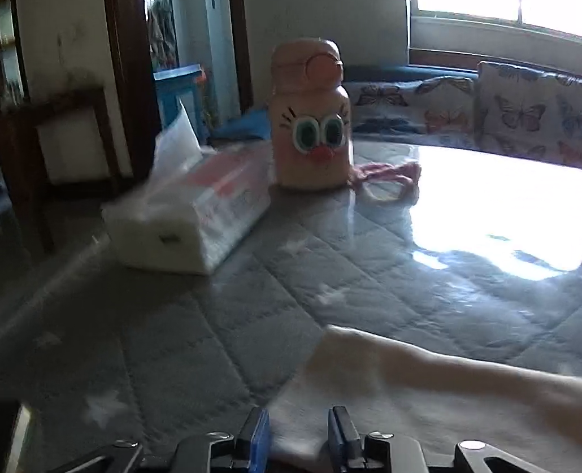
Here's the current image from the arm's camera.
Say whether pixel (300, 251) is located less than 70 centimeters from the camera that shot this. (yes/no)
yes
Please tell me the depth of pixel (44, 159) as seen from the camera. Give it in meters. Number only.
2.710
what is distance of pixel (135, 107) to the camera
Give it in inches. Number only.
96.6
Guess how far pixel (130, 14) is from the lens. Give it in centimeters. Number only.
220.2
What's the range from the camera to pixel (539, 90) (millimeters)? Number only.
1466
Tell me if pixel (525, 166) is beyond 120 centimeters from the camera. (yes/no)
no
